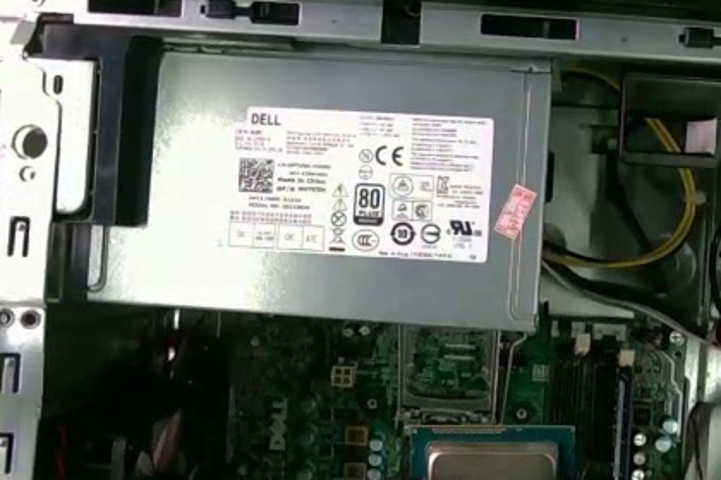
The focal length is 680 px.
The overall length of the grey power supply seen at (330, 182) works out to 11.6 centimeters.
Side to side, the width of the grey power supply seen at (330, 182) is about 7.9 centimeters.
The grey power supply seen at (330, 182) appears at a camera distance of 20.1 centimeters.
